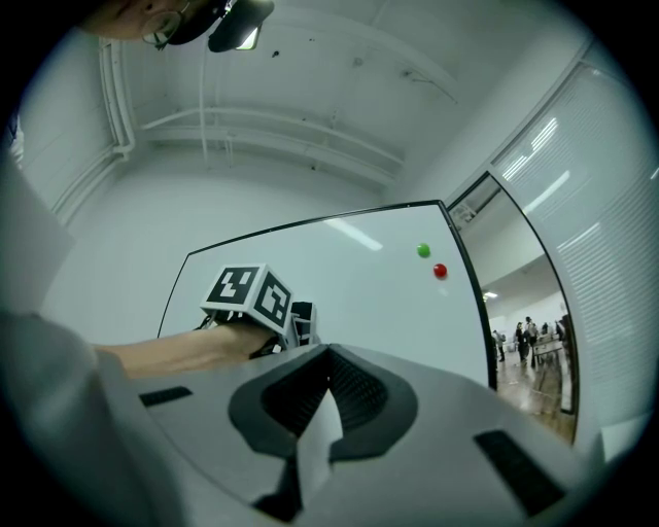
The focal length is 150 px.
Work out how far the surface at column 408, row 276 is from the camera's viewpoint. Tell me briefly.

The camera is 312 millimeters from the surface at column 408, row 276.

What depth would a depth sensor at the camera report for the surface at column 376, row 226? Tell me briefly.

Depth: 404 millimeters.

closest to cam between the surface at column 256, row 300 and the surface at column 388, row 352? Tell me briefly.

Should be the surface at column 256, row 300.

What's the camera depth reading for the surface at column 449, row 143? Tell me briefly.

I'd say 1108 millimeters.

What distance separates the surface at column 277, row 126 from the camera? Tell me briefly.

Its depth is about 1500 millimeters.

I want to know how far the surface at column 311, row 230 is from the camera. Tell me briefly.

Roughly 468 millimeters from the viewpoint.

